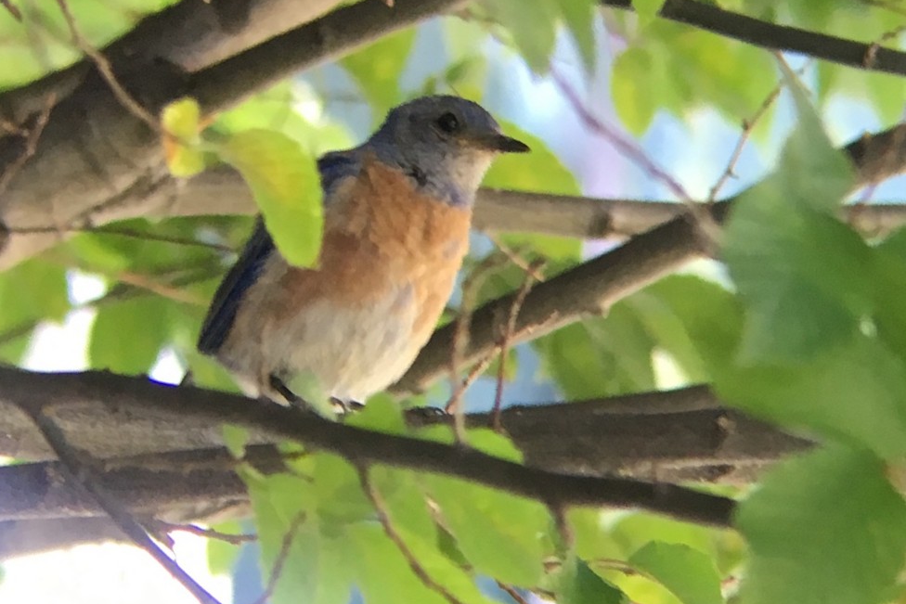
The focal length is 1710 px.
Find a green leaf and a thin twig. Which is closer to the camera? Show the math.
Green leaf: at (799, 252), depth ≈ 43.3 cm
Thin twig: at (433, 582), depth ≈ 51.0 cm
Depths: 43.3 < 51.0
Answer: green leaf
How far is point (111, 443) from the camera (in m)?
0.68
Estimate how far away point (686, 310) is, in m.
0.74
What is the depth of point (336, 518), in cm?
51.4
